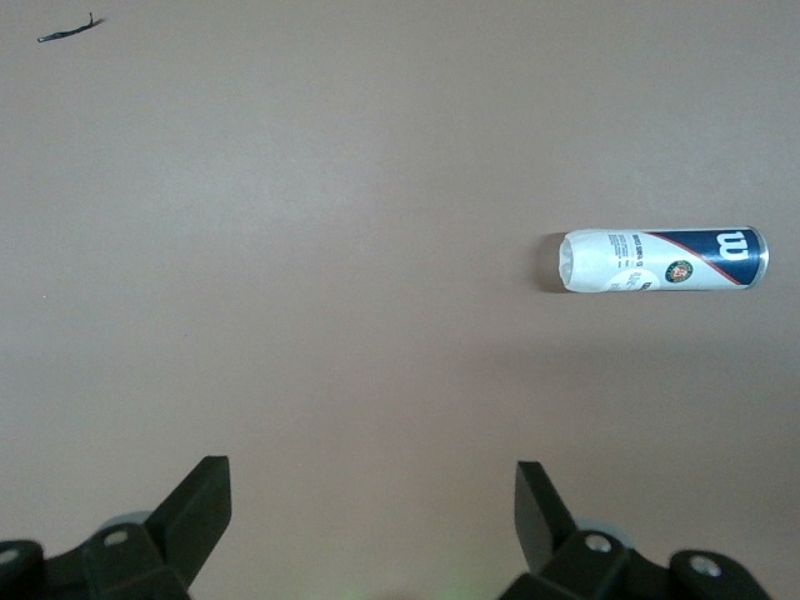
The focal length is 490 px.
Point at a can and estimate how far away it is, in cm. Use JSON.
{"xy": [598, 259], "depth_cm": 54.6}
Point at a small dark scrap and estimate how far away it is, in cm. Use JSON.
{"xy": [59, 34], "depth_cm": 59.5}
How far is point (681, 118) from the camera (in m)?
0.587
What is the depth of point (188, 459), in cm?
67.8
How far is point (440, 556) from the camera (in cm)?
68.9
